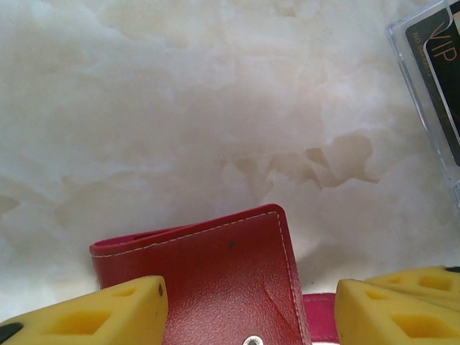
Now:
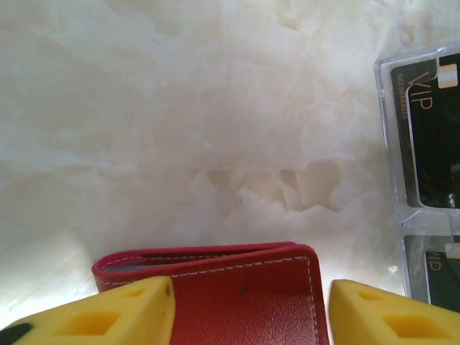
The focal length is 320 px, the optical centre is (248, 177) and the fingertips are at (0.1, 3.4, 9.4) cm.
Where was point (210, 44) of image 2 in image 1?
[216, 48]
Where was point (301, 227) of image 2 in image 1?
[339, 202]
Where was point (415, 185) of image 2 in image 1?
[457, 142]
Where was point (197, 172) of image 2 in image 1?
[225, 162]
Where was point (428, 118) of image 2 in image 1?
[455, 69]
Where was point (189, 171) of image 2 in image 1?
[218, 163]
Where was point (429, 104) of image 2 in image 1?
[453, 54]
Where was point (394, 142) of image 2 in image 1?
[426, 102]
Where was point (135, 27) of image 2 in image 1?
[150, 47]
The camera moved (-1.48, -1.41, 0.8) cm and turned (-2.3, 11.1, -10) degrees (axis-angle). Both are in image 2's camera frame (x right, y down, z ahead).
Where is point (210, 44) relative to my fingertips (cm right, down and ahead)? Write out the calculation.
In image 1: (216, 48)
Lens distortion: small
Corrected for the turn = (216, 48) rotated by (2.3, -11.1, 10) degrees = (176, 19)
Parallax in x = 176 − 210 = -34 px
Pixels from centre = 176 − 248 = -72 px
Depth = (focal length × move right − pixels from centre × move ahead) / parallax = (320 × (-1.48) − (-72) × 0.8) / (-34) = (-473.6 − (-57.6)) / (-34) = -416 / (-34) = 12.2 cm
Right of the camera = (x − centre x) × depth / focal length = (210 − 248) × 12.2 / 320 = -1.4 cm
Down from the camera = (y − centre y) × depth / focal length = (44 − 177) × 12.2 / 320 = -5.1 cm
From the fingertips = (right, down, depth) − fingertips = (-1.4, -5.1, 12.2) − (0.1, 3.4, 9.4) = (-1.5, -8.5, 2.8) cm
Would closing now pinch that exact spot? no
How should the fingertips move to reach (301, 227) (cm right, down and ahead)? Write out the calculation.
In image 1: (339, 202)
Lens distortion: small
Corrected for the turn = (339, 202) rotated by (2.3, -11.1, 10) degrees = (271, 198)
Parallax in x = 271 − 301 = -30 px
Pixels from centre = 271 − 248 = 23 px
Depth = (focal length × move right − pixels from centre × move ahead) / parallax = (320 × (-1.48) − 23 × 0.8) / (-30) = (-473.6 − 18.4) / (-30) = -492 / (-30) = 16.4 cm
Right of the camera = (x − centre x) × depth / focal length = (301 − 248) × 16.4 / 320 = 2.7 cm
Down from the camera = (y − centre y) × depth / focal length = (227 − 177) × 16.4 / 320 = 2.6 cm
From the fingertips = (right, down, depth) − fingertips = (2.7, 2.6, 16.4) − (0.1, 3.4, 9.4) = (2.6, -0.8, 7.0) cm
Would closing now pinch that exact spot? no
